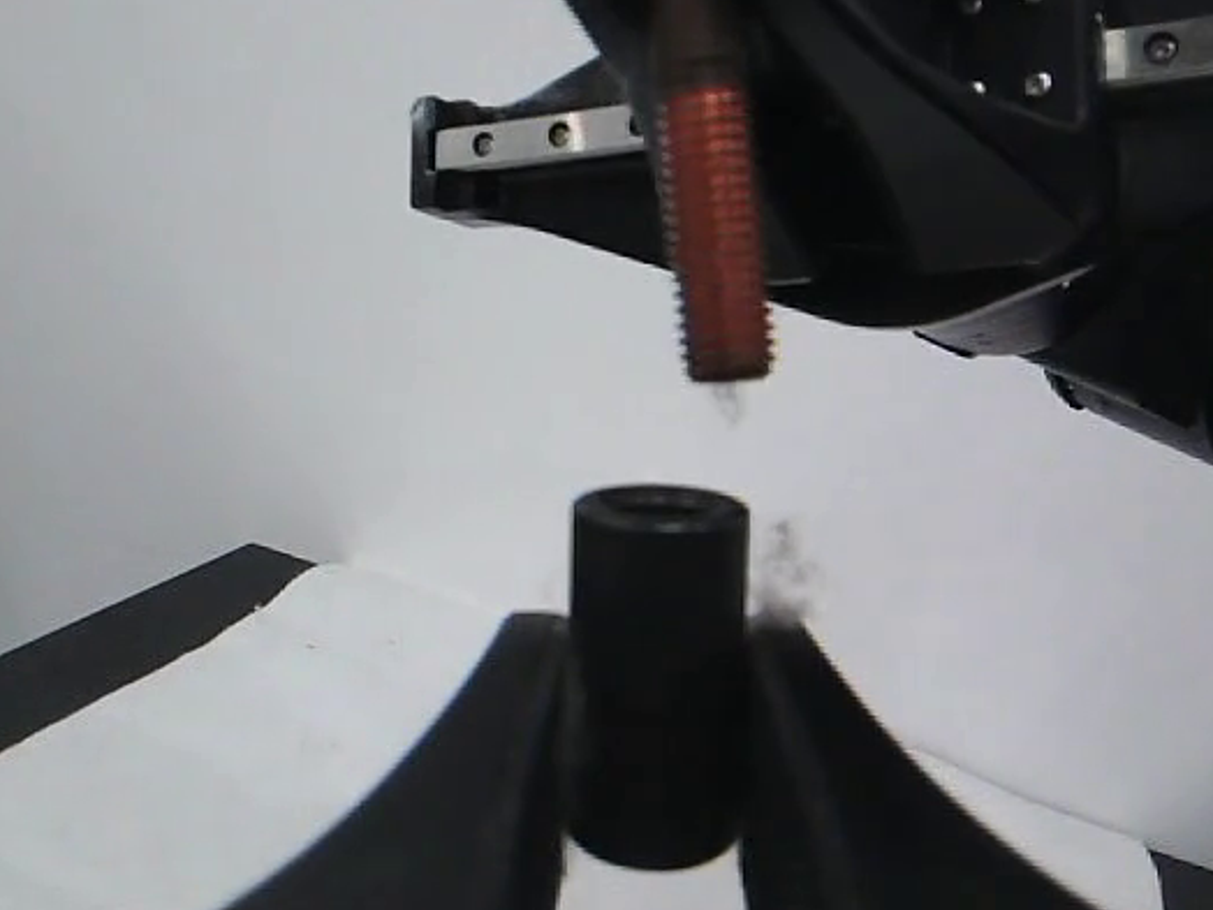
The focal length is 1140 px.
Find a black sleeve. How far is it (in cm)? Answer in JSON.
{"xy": [660, 674], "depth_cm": 10.3}
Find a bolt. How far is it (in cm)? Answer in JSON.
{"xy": [707, 223], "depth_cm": 11.2}
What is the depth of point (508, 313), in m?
0.730
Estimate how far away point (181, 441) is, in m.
0.852
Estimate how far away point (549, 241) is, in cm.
70.4
